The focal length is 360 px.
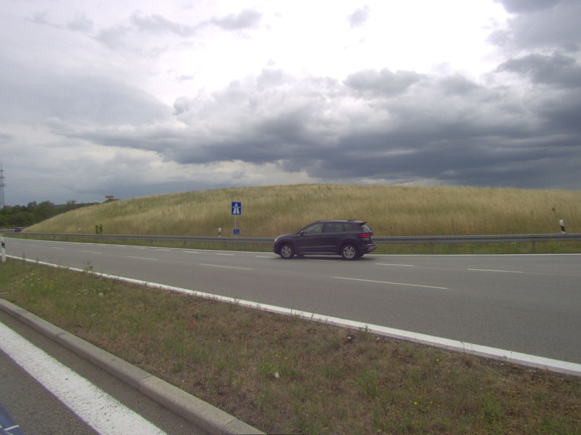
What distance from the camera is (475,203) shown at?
27517mm

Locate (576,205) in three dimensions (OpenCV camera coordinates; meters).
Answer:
(18.67, -0.77, 24.89)

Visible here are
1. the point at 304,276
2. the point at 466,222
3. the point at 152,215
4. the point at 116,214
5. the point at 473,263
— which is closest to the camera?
the point at 304,276

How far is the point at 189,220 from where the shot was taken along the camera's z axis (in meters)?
34.5

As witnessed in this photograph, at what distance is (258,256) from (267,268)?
5437 mm

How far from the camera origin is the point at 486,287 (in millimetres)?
7861

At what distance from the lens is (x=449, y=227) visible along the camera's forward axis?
70.2ft

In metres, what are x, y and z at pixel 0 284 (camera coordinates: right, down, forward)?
(-7.25, 1.62, 8.65)

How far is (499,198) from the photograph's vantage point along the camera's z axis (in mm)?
26732

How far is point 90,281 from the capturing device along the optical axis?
342 inches

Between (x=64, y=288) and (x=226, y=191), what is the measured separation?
1936 inches

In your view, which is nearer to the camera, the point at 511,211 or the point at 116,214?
the point at 511,211

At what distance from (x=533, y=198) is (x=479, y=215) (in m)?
9.00

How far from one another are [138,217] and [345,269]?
3760 centimetres

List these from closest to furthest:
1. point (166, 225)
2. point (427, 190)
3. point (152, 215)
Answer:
point (166, 225) → point (427, 190) → point (152, 215)

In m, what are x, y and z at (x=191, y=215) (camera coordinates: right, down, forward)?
(-10.08, -0.22, 36.35)

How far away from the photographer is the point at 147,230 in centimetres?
3512

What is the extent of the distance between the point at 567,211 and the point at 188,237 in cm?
2571

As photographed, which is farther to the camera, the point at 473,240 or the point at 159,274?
the point at 473,240

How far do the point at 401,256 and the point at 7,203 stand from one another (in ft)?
55.3

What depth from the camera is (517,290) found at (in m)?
7.47

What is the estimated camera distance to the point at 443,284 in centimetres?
841

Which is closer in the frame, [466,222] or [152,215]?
[466,222]
